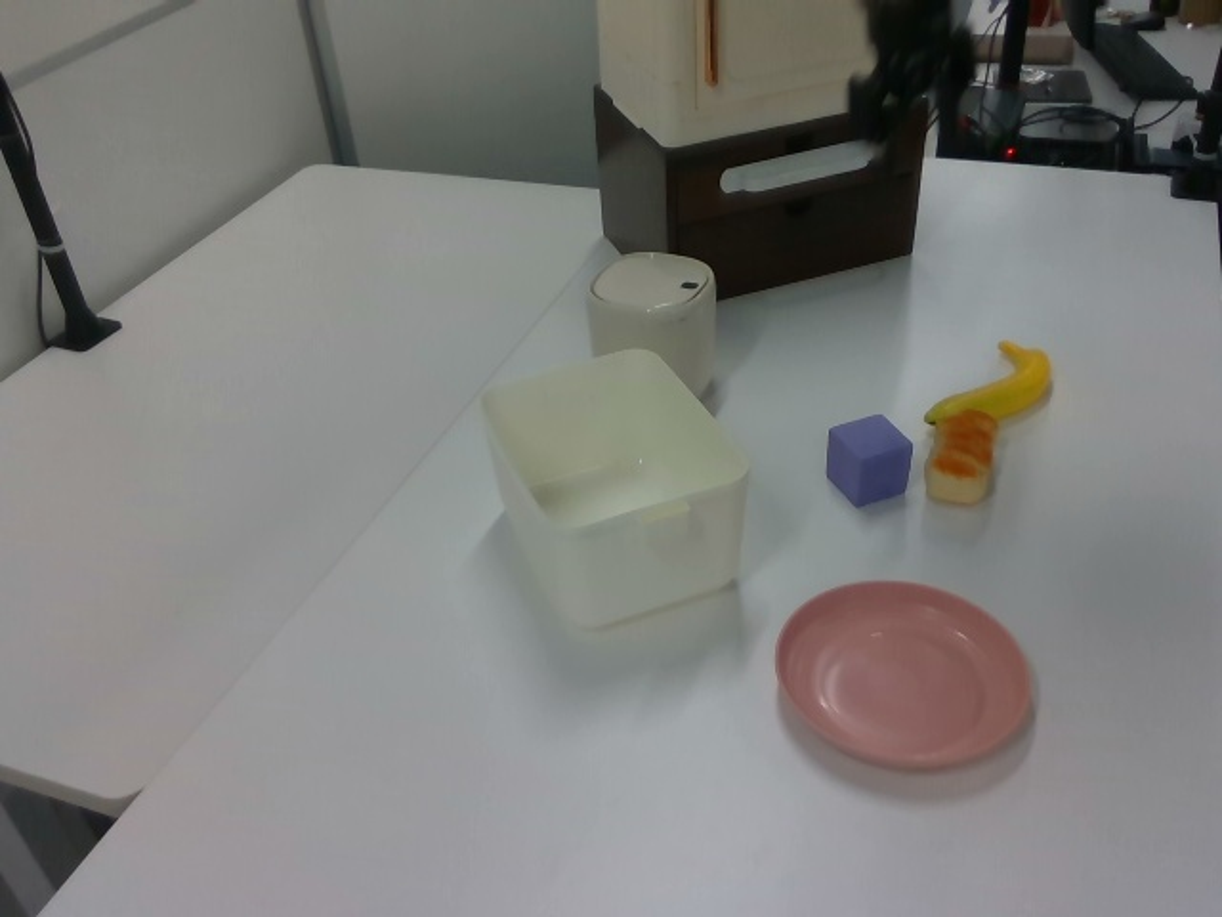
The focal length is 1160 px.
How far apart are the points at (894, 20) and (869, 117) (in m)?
0.082
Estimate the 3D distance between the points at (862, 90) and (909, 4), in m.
0.079
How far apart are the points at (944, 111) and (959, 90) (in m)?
0.026
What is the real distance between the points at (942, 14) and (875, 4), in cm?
5.7
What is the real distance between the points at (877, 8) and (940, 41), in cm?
6.2
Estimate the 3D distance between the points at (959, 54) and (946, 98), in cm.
4.1
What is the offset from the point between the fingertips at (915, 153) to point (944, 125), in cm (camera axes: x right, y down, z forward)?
3.1, -3.1, 1.2
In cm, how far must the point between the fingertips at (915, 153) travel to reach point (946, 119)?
4.7
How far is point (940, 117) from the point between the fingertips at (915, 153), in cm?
4.7
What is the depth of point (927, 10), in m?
0.993
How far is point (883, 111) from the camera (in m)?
1.060
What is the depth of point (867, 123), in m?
1.040
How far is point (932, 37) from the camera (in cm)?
100.8
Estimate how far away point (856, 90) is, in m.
1.035
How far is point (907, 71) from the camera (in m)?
1.043
